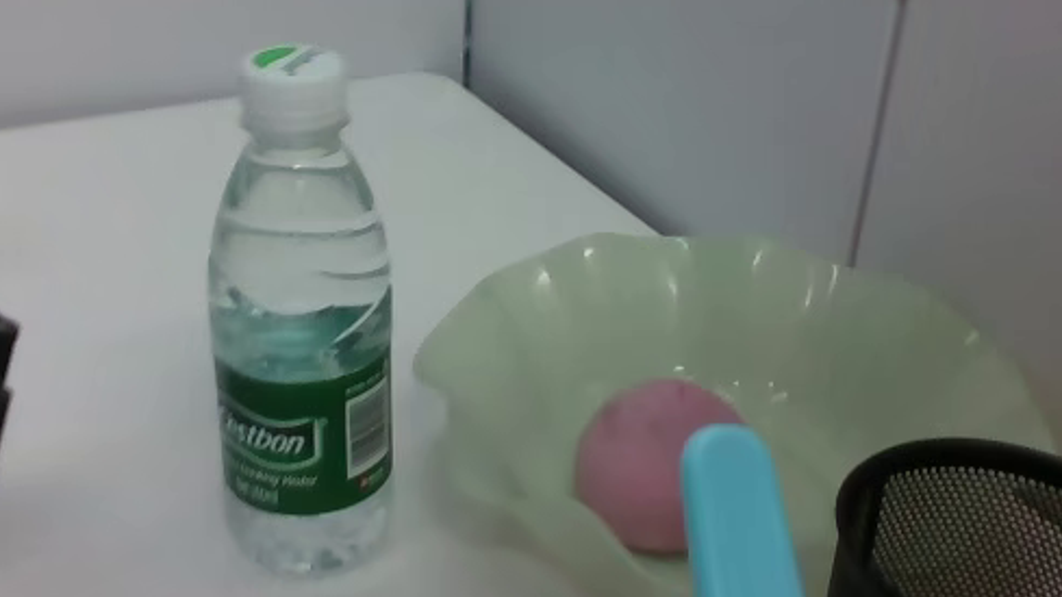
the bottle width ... 58mm
